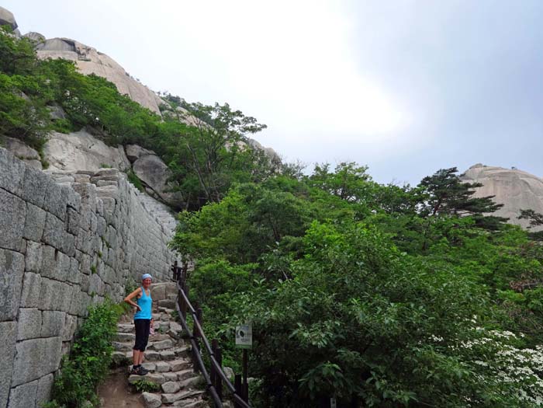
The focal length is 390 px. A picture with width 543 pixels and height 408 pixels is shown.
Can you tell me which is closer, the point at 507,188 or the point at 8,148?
the point at 8,148

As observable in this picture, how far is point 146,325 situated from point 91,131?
82.5 feet

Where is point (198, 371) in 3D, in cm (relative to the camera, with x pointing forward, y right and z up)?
(636, -118, -272)

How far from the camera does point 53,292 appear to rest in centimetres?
437

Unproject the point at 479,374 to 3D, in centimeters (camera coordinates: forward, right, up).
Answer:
(447, 238, -195)

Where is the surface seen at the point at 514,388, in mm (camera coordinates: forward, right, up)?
(4590, 2850, -2155)

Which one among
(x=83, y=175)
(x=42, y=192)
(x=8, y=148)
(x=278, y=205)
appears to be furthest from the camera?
(x=8, y=148)

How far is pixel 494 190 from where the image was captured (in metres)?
41.2

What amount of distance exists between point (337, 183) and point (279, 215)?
8.71 m

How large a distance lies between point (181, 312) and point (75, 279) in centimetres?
335

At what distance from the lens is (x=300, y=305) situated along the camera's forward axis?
4.57m

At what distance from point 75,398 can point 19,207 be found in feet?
7.76

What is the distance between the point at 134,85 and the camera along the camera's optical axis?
48.7m

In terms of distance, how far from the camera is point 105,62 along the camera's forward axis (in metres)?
47.3

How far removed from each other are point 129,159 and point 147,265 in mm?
19923

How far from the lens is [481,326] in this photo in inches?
201

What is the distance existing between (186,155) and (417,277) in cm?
2757

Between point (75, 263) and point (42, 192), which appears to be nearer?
point (42, 192)

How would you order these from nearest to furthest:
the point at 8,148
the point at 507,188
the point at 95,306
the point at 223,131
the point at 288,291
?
the point at 288,291 < the point at 95,306 < the point at 8,148 < the point at 223,131 < the point at 507,188

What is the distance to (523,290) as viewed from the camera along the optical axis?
9.59 metres

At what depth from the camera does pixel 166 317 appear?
8.99 metres

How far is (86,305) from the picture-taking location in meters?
5.76

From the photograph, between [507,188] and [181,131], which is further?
[507,188]
